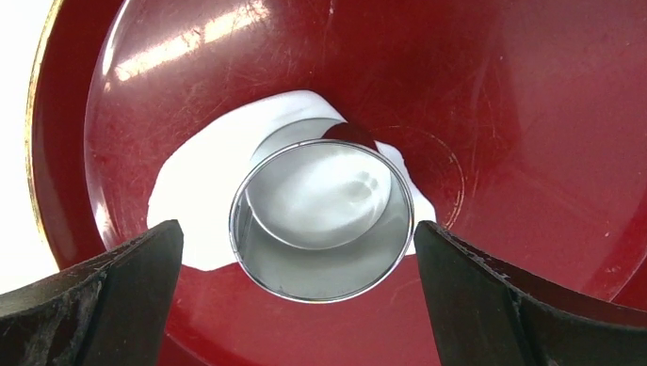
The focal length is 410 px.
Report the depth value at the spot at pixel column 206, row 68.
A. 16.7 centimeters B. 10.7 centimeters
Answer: A
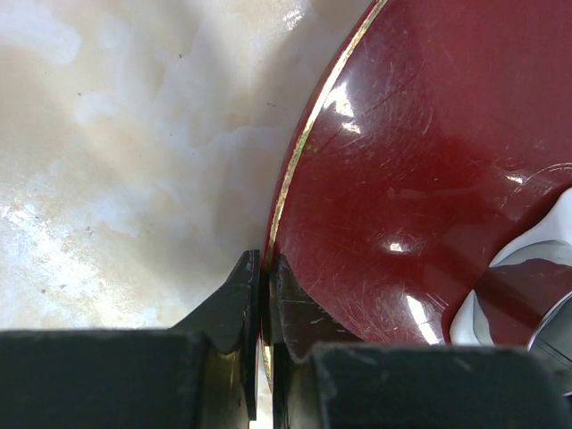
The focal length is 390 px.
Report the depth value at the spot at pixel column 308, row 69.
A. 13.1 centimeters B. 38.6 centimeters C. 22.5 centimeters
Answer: A
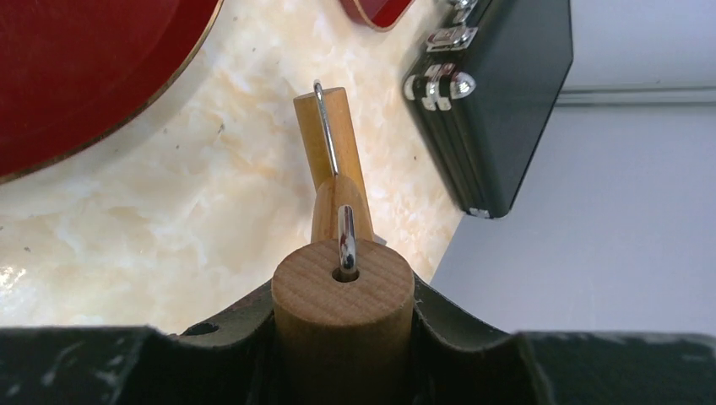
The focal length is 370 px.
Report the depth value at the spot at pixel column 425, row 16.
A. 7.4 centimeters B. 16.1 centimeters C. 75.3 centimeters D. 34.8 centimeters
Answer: D
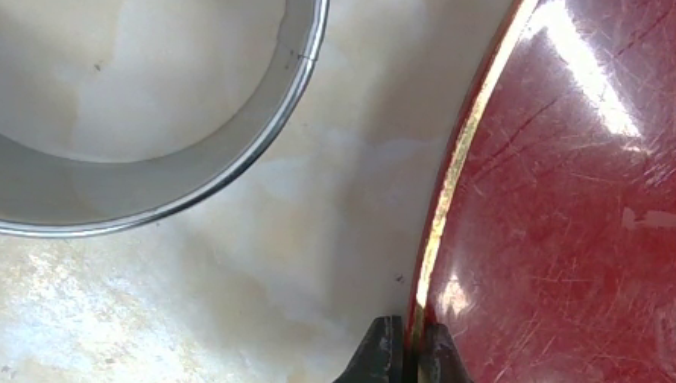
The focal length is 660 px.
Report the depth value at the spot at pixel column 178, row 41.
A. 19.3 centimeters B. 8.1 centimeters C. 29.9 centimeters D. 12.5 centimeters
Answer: D
